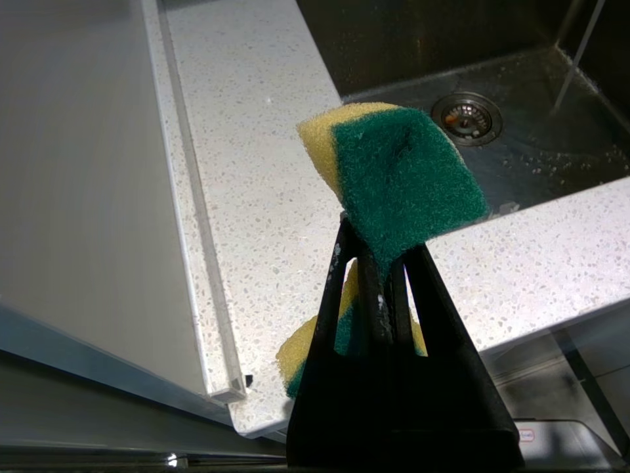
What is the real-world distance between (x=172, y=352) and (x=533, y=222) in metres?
0.31

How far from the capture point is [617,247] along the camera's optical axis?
35.1 cm

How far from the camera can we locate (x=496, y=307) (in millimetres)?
330

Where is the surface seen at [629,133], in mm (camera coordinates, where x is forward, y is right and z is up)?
(647, 498, 164)

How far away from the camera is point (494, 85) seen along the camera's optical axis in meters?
0.74

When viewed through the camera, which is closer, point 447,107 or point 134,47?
point 134,47

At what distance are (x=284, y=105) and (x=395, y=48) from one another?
12.55 inches

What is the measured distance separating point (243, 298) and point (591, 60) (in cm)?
70.9

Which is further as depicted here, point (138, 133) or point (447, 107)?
point (447, 107)

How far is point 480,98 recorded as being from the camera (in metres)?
0.73

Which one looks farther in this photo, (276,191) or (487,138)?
(487,138)

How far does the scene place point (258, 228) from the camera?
1.282 ft

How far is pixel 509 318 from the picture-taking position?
1.066ft

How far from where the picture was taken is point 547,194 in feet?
2.10

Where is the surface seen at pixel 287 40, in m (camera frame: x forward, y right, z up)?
(0.502, -0.032, 0.228)

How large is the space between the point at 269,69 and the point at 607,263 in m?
0.39

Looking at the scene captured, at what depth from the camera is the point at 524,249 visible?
14.08 inches
